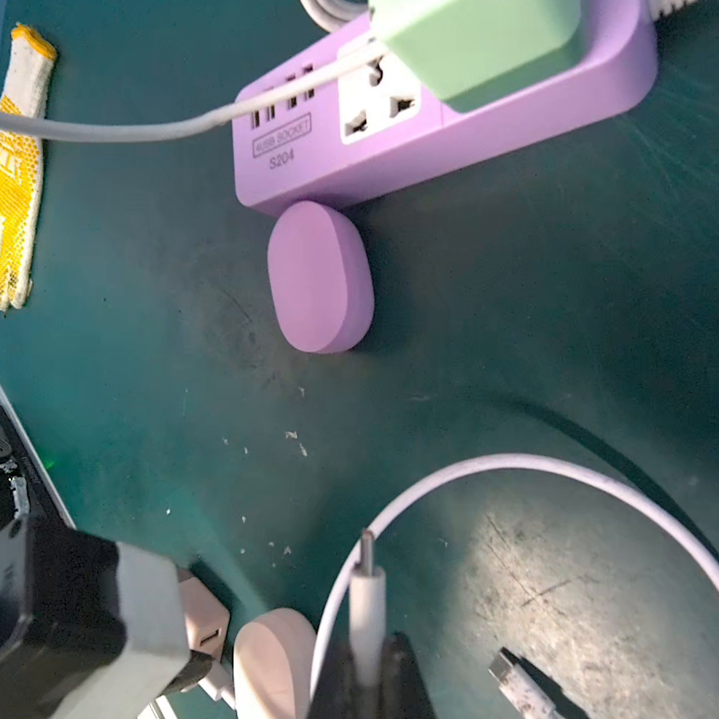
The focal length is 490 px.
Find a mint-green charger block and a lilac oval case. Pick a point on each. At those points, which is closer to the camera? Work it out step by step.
Mint-green charger block: pixel (485, 35), depth ≈ 12.4 cm
Lilac oval case: pixel (321, 277), depth ≈ 19.9 cm
Comparison: 12.4 < 19.9
Closer: mint-green charger block
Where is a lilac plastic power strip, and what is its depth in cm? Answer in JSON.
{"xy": [416, 133], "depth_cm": 16.7}
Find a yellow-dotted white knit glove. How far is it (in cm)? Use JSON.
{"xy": [7, 178], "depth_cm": 44.2}
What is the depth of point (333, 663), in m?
0.089
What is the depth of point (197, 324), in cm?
28.8
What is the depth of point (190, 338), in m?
0.292
